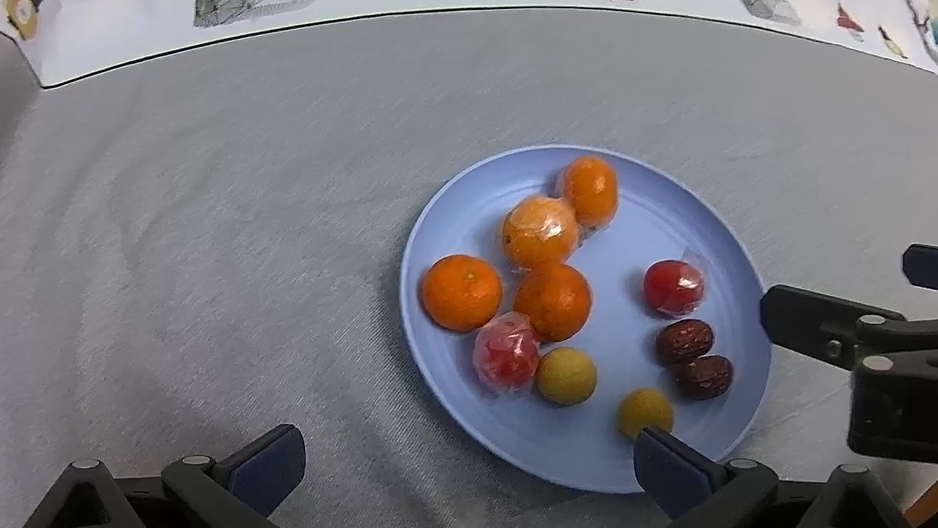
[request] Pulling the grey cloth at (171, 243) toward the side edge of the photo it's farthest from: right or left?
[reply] Right
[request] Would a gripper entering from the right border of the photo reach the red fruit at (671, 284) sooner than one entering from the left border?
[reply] Yes
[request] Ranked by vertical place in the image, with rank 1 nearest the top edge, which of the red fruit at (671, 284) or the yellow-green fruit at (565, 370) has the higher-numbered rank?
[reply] The yellow-green fruit
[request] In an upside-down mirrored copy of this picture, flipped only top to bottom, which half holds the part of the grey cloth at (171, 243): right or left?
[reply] Left
